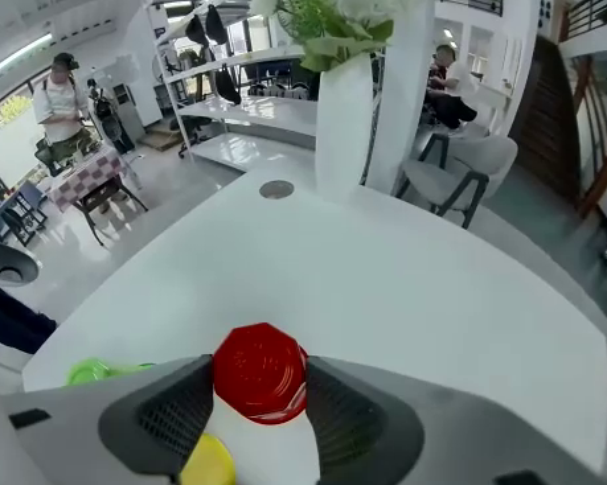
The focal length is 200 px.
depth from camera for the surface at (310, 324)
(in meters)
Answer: 0.187 meters
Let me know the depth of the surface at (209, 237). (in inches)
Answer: 10.3 inches
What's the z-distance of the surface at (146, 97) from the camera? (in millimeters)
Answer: 3190 millimeters
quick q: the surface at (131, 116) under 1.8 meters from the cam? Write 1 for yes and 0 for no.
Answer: 0
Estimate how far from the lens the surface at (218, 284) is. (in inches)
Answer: 8.3 inches
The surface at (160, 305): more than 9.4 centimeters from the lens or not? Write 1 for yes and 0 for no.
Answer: 1
